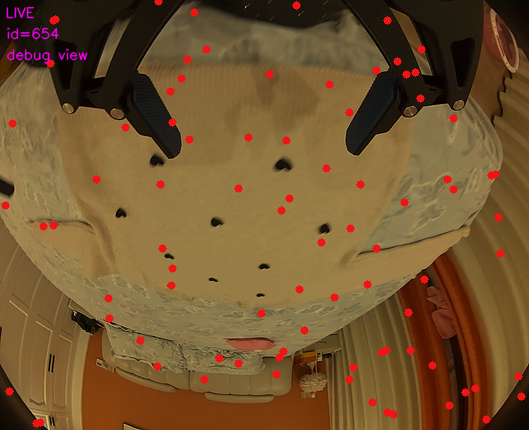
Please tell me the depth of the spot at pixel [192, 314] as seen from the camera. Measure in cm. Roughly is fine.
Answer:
Approx. 64cm
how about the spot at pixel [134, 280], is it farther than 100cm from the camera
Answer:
Nope
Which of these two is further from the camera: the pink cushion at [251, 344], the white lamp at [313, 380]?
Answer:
The white lamp
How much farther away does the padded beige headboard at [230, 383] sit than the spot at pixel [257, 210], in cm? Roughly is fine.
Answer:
Approx. 102cm
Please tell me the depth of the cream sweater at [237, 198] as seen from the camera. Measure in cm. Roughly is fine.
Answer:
Approx. 26cm
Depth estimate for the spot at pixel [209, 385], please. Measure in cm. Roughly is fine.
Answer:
Approx. 127cm
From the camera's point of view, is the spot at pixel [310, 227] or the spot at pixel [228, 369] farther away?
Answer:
The spot at pixel [228, 369]
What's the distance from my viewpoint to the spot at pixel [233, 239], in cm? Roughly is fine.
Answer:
Approx. 32cm
